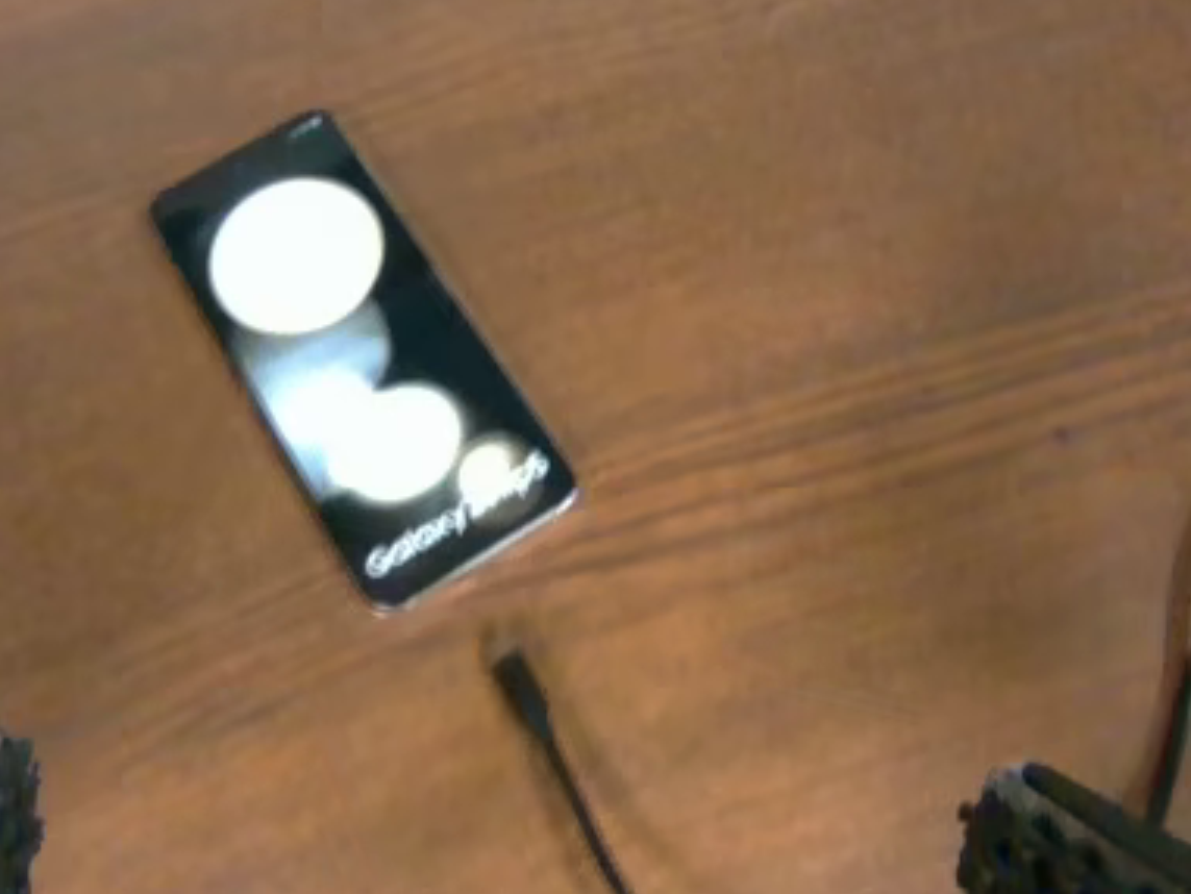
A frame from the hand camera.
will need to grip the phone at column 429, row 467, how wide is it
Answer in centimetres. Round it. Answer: About 7 centimeters.
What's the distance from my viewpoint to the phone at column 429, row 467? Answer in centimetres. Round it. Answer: About 30 centimeters.
